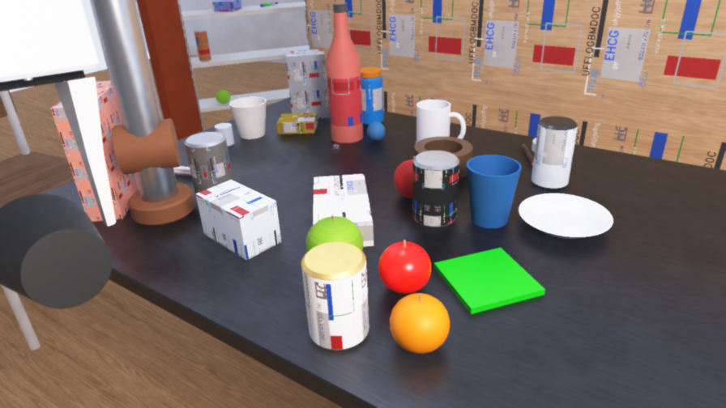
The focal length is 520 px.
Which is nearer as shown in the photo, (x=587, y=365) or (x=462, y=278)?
(x=587, y=365)

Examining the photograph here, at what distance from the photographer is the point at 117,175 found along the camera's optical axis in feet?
3.010

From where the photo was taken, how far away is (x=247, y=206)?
2.576 ft

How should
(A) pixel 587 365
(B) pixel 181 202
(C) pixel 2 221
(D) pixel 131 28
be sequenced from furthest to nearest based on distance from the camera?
(B) pixel 181 202 > (D) pixel 131 28 > (A) pixel 587 365 > (C) pixel 2 221

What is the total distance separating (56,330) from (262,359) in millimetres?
1420

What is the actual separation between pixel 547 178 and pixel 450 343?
45.6 cm

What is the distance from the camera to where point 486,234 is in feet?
2.725

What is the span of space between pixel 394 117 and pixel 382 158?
267 mm

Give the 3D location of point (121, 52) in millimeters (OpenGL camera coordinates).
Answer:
(-368, 231, -788)

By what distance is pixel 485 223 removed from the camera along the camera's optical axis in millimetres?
843

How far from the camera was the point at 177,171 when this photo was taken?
1.075 m

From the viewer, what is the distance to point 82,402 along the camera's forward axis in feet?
4.743

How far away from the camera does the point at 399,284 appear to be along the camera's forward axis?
673 millimetres

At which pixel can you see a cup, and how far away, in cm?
(249, 116), 121.9 cm

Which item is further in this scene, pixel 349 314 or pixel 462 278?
pixel 462 278

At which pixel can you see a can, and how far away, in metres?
[553,152], 0.921 metres

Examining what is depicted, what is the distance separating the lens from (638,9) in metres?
1.064

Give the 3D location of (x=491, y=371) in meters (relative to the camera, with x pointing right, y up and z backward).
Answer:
(0.143, -0.187, -0.577)

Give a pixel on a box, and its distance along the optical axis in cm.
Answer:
[308,82], 131.7 cm

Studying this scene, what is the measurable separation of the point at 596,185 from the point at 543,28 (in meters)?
0.428

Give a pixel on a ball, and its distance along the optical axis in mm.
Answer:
[376, 131], 1183 mm
